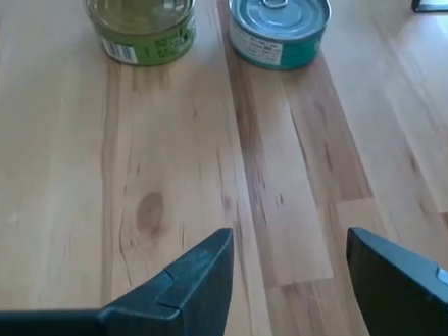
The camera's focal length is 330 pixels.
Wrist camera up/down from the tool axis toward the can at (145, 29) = up
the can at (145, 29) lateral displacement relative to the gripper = left 10.2 centimetres
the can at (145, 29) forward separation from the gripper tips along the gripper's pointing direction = 18.3 centimetres
